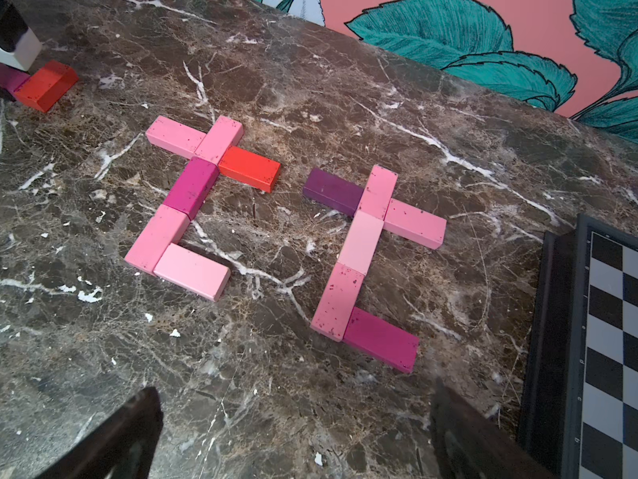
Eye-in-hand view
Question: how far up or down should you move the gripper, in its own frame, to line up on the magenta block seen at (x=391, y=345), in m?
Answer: The gripper should go 0.084m down.

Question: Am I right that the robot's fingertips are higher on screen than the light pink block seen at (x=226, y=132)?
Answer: No.

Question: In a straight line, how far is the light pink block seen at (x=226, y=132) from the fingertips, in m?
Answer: roughly 0.276m

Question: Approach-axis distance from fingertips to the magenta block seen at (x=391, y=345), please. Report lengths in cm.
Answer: Estimated 10.7cm.

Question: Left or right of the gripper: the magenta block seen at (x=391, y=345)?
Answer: Confirmed: right.

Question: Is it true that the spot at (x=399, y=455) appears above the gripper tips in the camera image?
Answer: No.

